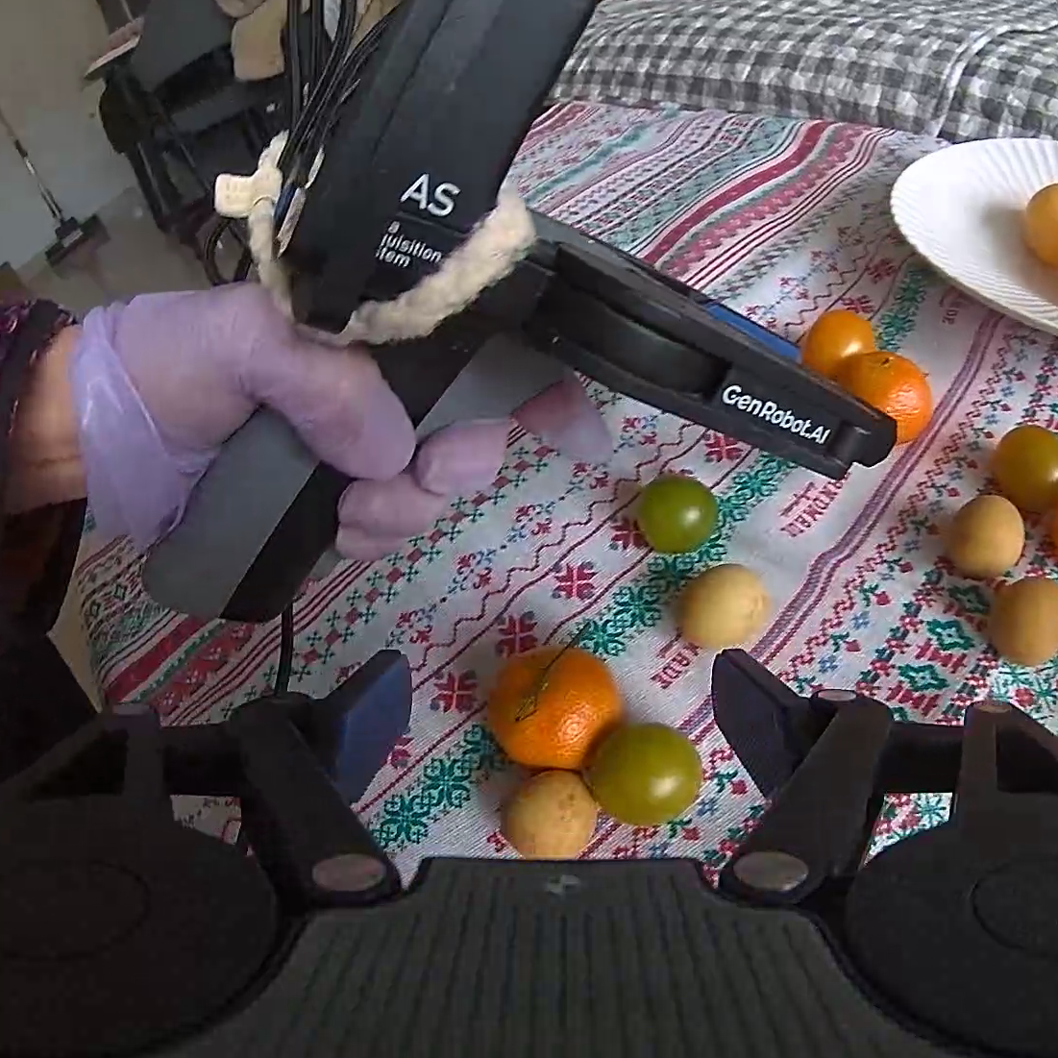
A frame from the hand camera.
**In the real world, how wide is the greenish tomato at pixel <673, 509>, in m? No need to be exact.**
0.03 metres

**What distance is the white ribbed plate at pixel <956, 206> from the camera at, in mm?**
315 millimetres

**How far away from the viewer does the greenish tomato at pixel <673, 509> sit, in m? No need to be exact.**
0.24 metres

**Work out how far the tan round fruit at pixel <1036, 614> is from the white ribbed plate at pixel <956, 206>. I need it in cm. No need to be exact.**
25 centimetres

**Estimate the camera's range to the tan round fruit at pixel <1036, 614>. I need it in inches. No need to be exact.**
7 inches

